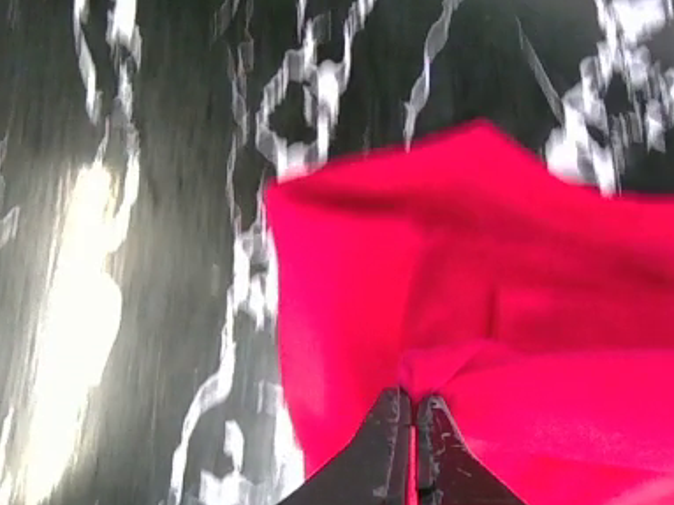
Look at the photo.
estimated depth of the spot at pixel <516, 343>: 22.9 centimeters
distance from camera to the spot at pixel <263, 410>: 25.4 centimeters
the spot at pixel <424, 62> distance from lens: 23.3 centimeters
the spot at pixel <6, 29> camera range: 22.6 centimeters
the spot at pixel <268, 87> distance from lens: 23.2 centimeters
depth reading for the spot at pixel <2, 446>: 25.1 centimeters
